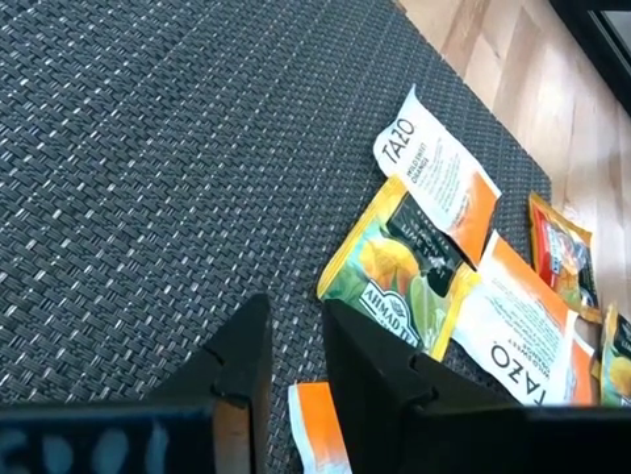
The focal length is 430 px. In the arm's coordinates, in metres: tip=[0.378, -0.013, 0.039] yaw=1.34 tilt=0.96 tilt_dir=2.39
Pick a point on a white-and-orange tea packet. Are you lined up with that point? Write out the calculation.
White-and-orange tea packet: at (438, 171)
Spot straight below the gripper: (246, 335)
Error right in the picture ≈ 0.101 m
Error up in the picture ≈ 0.090 m
Picture right, in the arm's axes = (cos(yaw), sin(yaw)) = (cos(1.34), sin(1.34)) = (0.229, 0.973)
Picture up, in the arm's axes = (-sin(yaw), cos(yaw)) = (-0.973, 0.229)
Move = error right · picture right + error up · picture up = 0.101 · (0.229, 0.973) + 0.090 · (-0.973, 0.229) = (-0.064, 0.119) m
Target = tip + move = (0.378, -0.013) + (-0.064, 0.119) = (0.314, 0.106) m
Distance to move = √((-0.064)² + 0.119²) = 0.135 m
Lined up (within 0.02 m)? 0.135 ≥ 0.02, so no
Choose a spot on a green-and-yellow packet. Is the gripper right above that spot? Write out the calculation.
Green-and-yellow packet: at (398, 277)
Spot straight below the gripper: (246, 335)
Error right in the picture ≈ 0.065 m
Error up in the picture ≈ 0.030 m
Picture right, in the arm's axes = (cos(yaw), sin(yaw)) = (cos(1.34), sin(1.34)) = (0.229, 0.973)
Picture up, in the arm's axes = (-sin(yaw), cos(yaw)) = (-0.973, 0.229)
Move = error right · picture right + error up · picture up = 0.065 · (0.229, 0.973) + 0.030 · (-0.973, 0.229) = (-0.014, 0.070) m
Target = tip + move = (0.378, -0.013) + (-0.014, 0.070) = (0.364, 0.057) m
Distance to move = √((-0.014)² + 0.070²) = 0.071 m
Lined up (within 0.02 m)? 0.071 ≥ 0.02, so no
